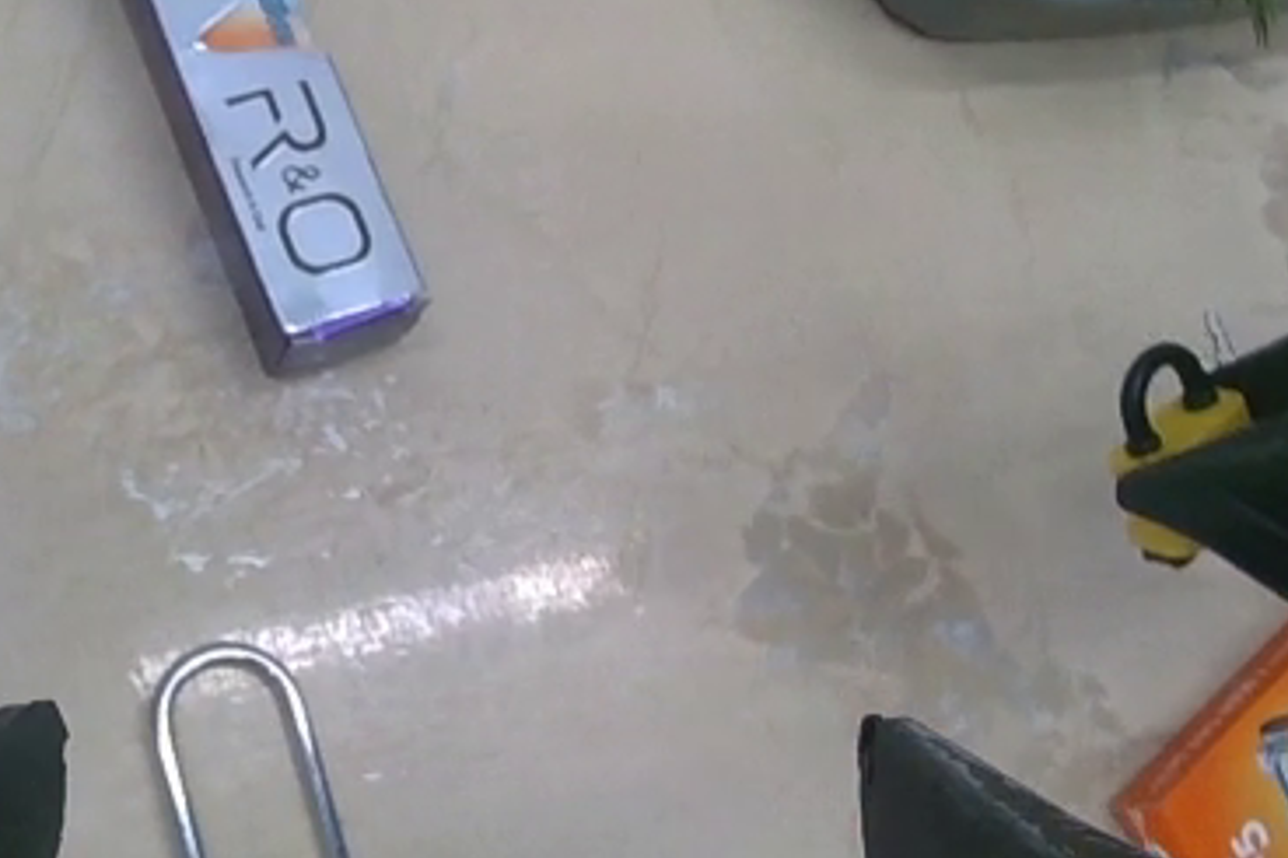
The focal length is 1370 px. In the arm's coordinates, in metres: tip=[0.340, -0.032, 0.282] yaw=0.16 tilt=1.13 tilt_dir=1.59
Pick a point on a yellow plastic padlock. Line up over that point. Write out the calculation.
Yellow plastic padlock: at (1188, 421)
Where the gripper would land: (222, 832)
Gap right in the image ≈ 0.289 m
Gap up in the image ≈ 0.129 m
Image right, in the arm's axes = (cos(yaw), sin(yaw)) = (cos(0.16), sin(0.16)) = (0.987, 0.159)
Image up, in the arm's axes = (-sin(yaw), cos(yaw)) = (-0.159, 0.987)
Move = gap right × image right + gap up × image up = 0.289 × (0.987, 0.159) + 0.129 × (-0.159, 0.987) = (0.265, 0.173) m
New position = tip + move = (0.340, -0.032) + (0.265, 0.173) = (0.605, 0.141) m
Distance to move = √(0.265² + 0.173²) = 0.316 m
Lined up to begin with (within 0.02 m)? 0.316 ≥ 0.02, so no
